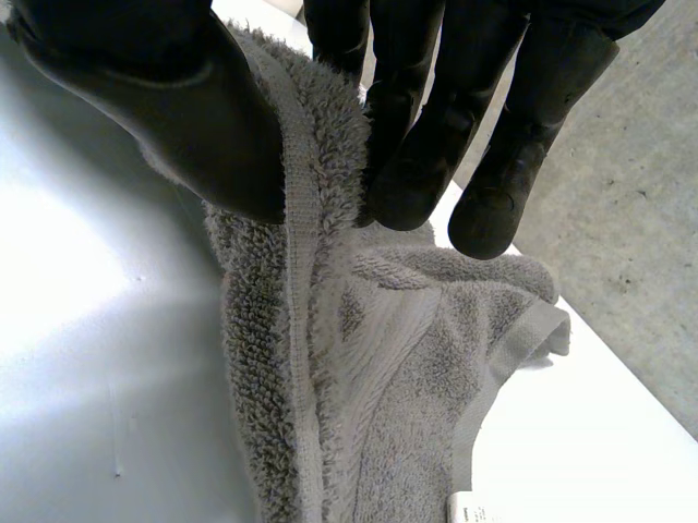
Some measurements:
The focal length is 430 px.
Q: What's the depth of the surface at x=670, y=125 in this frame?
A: 534 millimetres.
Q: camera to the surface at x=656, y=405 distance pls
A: 541 millimetres.
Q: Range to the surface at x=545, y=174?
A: 625 millimetres.
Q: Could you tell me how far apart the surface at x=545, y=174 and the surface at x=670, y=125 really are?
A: 153 millimetres.
